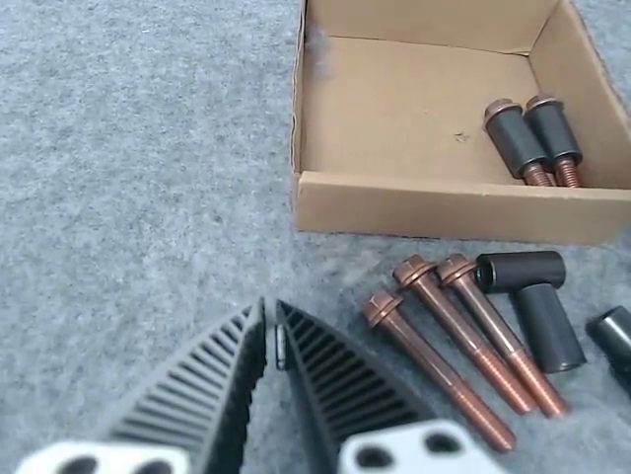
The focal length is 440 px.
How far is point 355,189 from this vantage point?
171 millimetres

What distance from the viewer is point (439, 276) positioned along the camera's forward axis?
188 millimetres

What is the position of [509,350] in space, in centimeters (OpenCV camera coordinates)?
(7.7, 4.4, 17.6)

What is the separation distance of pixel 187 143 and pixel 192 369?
0.16 metres

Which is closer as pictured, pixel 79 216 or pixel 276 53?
pixel 79 216

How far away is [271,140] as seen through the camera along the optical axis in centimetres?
23.3

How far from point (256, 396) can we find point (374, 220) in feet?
0.28

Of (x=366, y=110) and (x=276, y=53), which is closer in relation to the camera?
(x=366, y=110)

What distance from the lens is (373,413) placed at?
8.6 cm

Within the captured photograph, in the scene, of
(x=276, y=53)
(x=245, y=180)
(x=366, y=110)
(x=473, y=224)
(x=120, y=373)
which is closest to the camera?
(x=120, y=373)

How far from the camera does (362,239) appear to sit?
8.07 inches

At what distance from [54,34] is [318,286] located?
22.7 centimetres

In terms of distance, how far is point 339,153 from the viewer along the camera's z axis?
22.9 centimetres

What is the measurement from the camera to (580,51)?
239 mm

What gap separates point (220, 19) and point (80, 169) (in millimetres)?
135

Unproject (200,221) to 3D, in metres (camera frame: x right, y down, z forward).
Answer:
(-0.053, -0.008, 0.205)

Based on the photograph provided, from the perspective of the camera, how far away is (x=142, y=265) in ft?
0.63

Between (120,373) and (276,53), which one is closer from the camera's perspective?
(120,373)

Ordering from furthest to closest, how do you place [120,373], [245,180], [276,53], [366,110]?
[276,53], [366,110], [245,180], [120,373]

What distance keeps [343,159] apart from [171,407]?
0.17 meters

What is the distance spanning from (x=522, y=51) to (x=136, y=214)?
0.25m

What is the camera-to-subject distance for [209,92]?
24.9 cm

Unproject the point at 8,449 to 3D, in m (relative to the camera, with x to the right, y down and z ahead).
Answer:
(-0.107, 0.074, 0.155)
